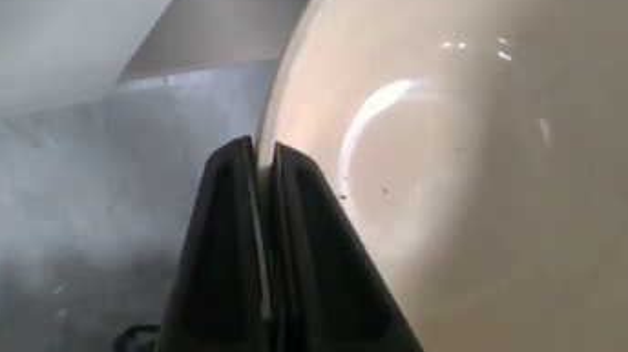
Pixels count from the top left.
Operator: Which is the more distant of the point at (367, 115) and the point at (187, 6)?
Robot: the point at (187, 6)
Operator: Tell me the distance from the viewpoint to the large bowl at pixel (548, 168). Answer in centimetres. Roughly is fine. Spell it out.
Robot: nineteen centimetres
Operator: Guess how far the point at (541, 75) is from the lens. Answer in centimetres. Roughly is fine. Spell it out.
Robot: nineteen centimetres
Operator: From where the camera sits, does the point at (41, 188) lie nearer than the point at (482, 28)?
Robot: no
